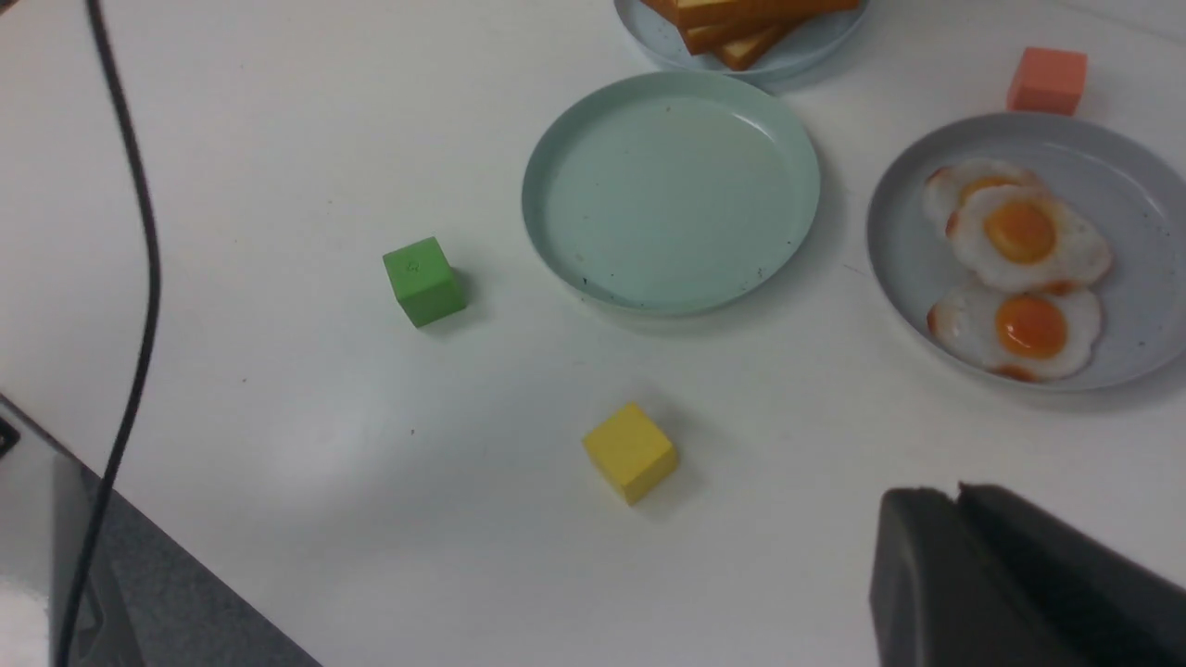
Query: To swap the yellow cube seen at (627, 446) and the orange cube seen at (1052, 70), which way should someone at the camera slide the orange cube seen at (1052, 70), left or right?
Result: left
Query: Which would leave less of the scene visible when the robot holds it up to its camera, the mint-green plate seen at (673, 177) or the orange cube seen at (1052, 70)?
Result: the mint-green plate
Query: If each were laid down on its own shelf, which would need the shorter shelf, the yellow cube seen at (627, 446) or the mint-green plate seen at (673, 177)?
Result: the yellow cube
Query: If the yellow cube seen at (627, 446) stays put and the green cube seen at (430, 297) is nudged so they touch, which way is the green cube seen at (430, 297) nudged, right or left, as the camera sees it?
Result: right
